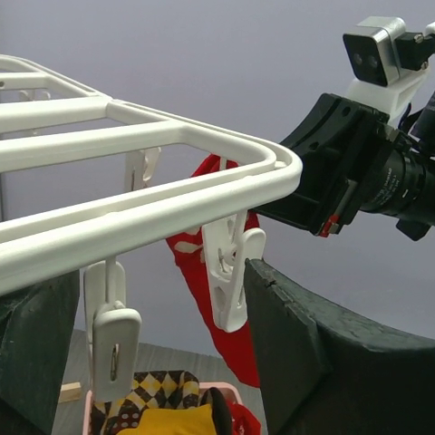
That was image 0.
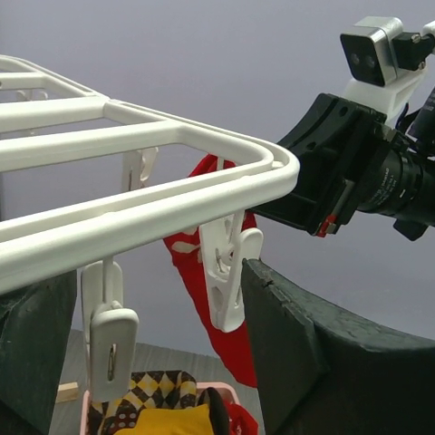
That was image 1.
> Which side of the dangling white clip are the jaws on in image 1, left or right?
right
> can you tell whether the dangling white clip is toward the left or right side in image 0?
left
